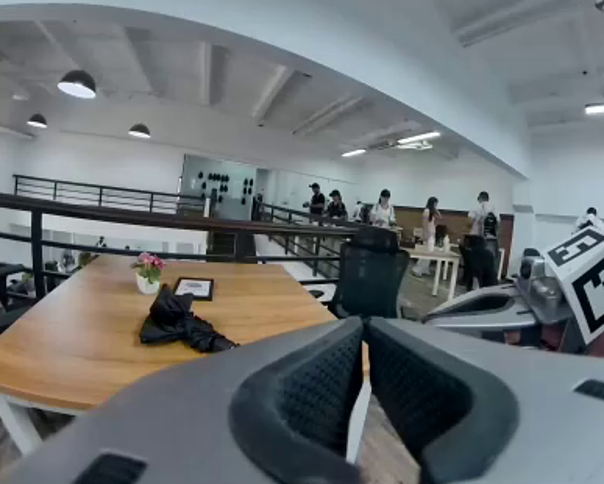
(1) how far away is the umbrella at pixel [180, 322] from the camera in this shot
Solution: 0.61 metres.
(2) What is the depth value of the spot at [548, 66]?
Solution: 1.44 metres.
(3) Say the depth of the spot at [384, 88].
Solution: 1.58 metres.
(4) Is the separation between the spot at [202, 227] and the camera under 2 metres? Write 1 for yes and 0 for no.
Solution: 1
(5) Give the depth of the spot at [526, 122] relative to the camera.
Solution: 2.64 metres.
